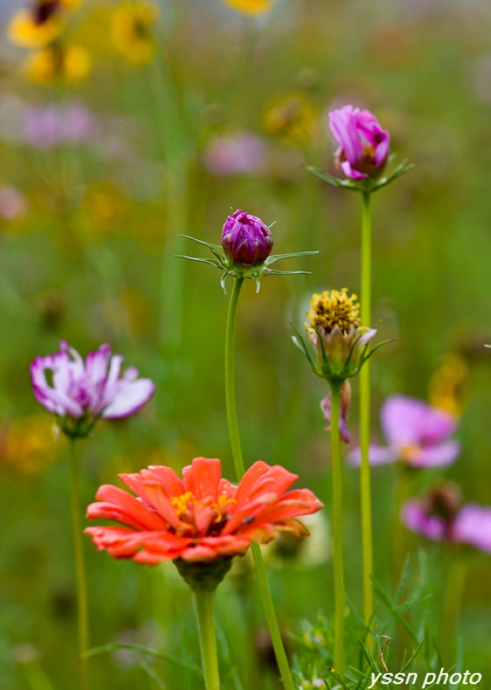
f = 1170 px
<question>Could you tell me the width of the green flower stem seen at column 366, row 422?</question>
<answer>0.003 m</answer>
<question>Next: overall length of the spiky green bract seen at column 243, row 268.</question>
<answer>0.034 m</answer>
<question>The orange zinnia flower seen at column 198, row 513 — real length?</question>
<answer>0.058 m</answer>
